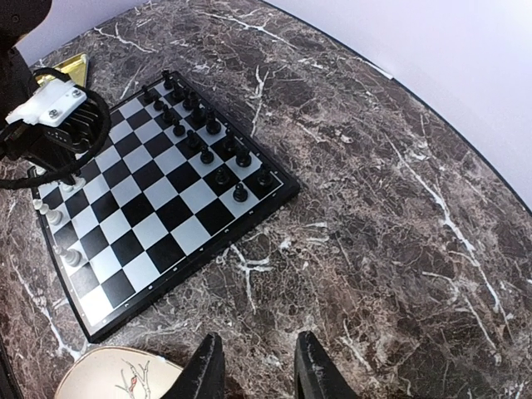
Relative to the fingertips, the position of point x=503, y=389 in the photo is lower.
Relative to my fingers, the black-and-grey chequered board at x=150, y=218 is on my left.
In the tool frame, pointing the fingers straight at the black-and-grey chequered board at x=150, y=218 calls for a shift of 11.7 centimetres to the left and 5.7 centimetres down.
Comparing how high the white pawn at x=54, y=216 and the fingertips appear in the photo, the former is higher.
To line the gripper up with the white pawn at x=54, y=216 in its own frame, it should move 24.8 centimetres to the left and 5.3 centimetres down.
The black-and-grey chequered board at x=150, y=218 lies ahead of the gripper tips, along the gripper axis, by 19.4 centimetres.
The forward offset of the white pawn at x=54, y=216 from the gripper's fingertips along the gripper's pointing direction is 18.5 centimetres.
